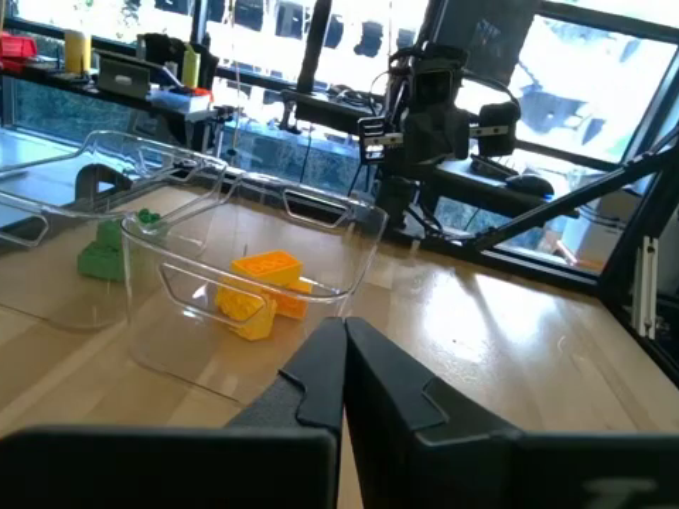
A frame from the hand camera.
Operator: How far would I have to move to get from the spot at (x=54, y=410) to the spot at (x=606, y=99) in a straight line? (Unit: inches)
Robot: 148.5 in
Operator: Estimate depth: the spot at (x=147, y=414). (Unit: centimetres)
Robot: 31.7 cm
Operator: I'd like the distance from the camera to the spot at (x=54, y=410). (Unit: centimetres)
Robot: 29.4 cm
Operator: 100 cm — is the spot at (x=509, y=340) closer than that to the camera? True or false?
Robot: true
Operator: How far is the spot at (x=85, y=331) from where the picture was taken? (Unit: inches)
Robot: 15.2 in
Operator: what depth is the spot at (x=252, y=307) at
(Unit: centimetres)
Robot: 41.3 cm
